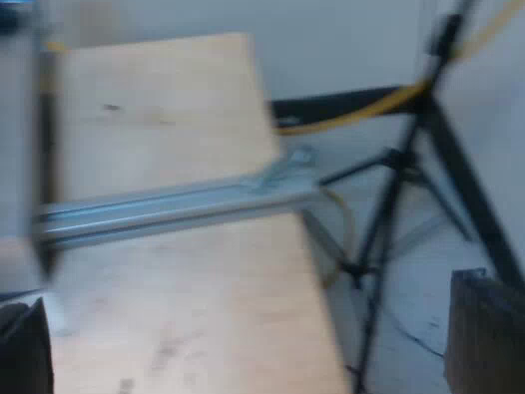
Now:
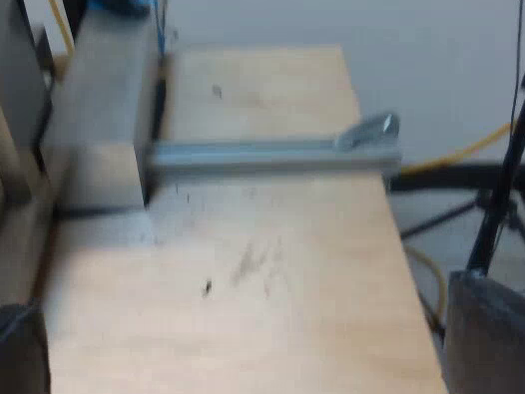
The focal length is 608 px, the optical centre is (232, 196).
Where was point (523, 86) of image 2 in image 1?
[426, 51]
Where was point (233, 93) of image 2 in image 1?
[130, 110]
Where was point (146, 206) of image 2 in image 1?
[47, 282]
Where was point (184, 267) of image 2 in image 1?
[98, 361]
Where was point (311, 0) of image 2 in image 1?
out of view
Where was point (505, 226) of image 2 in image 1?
[411, 178]
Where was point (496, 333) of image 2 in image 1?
on the gripper
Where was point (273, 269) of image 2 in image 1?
[194, 351]
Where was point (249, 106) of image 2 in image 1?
[149, 128]
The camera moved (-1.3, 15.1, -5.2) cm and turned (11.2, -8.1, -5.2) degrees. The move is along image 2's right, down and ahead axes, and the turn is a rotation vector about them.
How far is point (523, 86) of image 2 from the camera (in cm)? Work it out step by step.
Same point in image 1: (426, 51)
Lens distortion: small
With the camera's turn undone = (426, 51) rotated by (-11.2, 8.1, 5.2) degrees = (527, 190)
Disparity in y = 190 − 86 = 104 px
Pixels from centre = 190 − 196 = -6 px
Depth = (focal length × move down − pixels from centre × move ahead) / disparity = (608 × 15.1 − (-6) × (-5.2)) / 104 = (9180.8 − 31.2) / 104 = 9149.6 / 104 = 88.0 cm
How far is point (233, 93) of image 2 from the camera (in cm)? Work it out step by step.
Same point in image 1: (130, 110)
Lens distortion: small
With the camera's turn undone = (130, 110) rotated by (-11.2, 8.1, 5.2) degrees = (220, 225)
Disparity in y = 225 − 93 = 132 px
Pixels from centre = 225 − 196 = 29 px
Depth = (focal length × move down − pixels from centre × move ahead) / disparity = (608 × 15.1 − 29 × (-5.2)) / 132 = (9180.8 − (-150.8)) / 132 = 9331.6 / 132 = 70.7 cm
